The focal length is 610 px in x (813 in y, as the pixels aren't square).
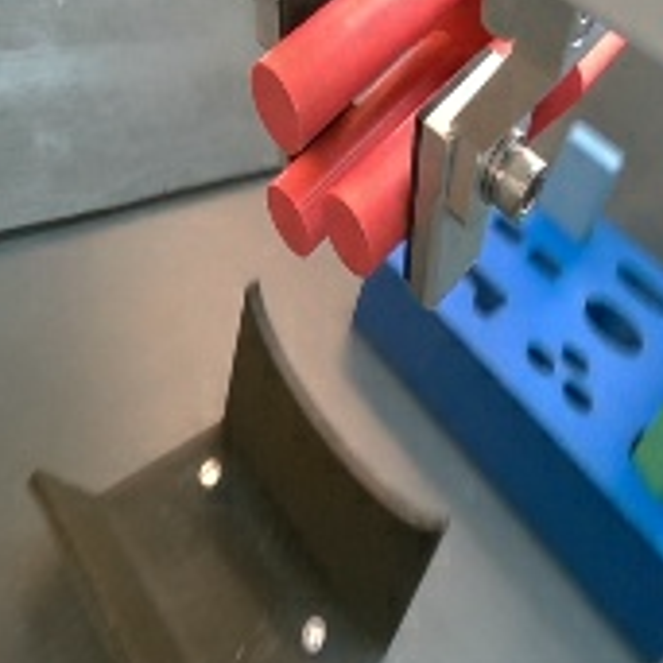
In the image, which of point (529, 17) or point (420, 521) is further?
point (420, 521)

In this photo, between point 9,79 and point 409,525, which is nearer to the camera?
point 409,525

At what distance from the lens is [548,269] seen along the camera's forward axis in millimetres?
437

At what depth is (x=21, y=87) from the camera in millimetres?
365

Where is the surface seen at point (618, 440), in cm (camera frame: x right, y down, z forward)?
(15.9, 4.5, 33.1)

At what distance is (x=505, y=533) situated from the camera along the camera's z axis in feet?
1.106

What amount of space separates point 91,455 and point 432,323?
193 millimetres

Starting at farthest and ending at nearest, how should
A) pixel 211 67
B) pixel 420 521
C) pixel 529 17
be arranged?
pixel 211 67, pixel 420 521, pixel 529 17

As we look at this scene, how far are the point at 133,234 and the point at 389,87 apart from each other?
11.64 inches

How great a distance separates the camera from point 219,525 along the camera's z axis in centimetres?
28.1

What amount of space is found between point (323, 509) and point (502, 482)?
126mm

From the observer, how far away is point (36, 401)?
301 millimetres

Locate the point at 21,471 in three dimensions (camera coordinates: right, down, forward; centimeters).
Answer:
(-14.0, 4.7, 27.6)

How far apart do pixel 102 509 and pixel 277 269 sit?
0.609ft

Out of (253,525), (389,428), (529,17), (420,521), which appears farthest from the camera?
(389,428)

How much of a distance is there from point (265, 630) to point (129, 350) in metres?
0.144

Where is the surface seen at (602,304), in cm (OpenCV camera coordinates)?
(19.1, -1.4, 42.1)

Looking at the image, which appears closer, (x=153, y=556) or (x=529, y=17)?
(x=529, y=17)

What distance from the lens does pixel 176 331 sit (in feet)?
1.168

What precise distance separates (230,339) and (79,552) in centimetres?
15.7

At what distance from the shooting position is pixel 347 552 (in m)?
0.269

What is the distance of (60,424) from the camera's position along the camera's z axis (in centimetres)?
29.6

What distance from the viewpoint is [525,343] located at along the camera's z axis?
0.359 m
